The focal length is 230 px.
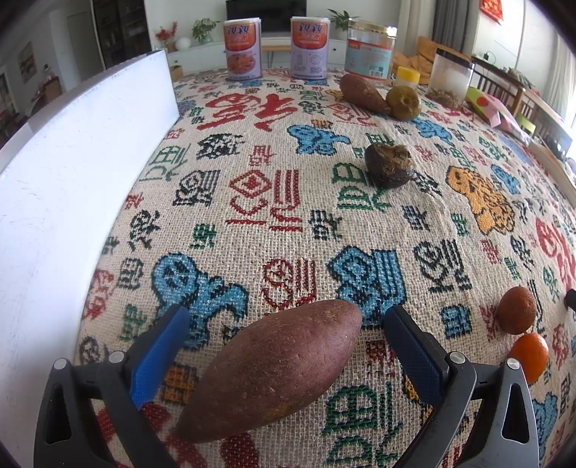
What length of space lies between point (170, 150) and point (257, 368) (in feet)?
0.728

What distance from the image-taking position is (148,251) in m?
0.134

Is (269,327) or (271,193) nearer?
(269,327)

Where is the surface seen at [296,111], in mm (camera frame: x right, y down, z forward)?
(10, -148, 253)

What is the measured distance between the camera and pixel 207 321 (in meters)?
0.109

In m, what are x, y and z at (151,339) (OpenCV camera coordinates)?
(-0.053, 0.041, 0.073)

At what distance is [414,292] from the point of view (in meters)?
0.118

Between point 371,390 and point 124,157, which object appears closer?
point 371,390

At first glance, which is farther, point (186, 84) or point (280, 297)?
point (186, 84)

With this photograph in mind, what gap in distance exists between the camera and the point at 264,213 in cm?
15.3

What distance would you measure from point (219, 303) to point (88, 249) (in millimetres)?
104

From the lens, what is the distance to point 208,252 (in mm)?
134

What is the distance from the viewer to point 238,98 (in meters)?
0.287

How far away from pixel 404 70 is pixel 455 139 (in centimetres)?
19.5

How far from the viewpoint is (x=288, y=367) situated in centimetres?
6.6

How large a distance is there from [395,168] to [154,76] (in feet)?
0.825

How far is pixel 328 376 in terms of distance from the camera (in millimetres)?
71

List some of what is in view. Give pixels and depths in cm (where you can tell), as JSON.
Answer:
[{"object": "bright tangerine", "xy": [530, 355]}, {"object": "patterned tablecloth", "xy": [249, 187], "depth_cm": 16.8}, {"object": "dark wrinkled fruit", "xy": [389, 165], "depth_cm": 15.8}, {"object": "sweet potato", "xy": [274, 373], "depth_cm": 6.4}, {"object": "white board", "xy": [72, 202]}, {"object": "round brownish-green fruit", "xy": [403, 102], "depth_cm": 22.9}]
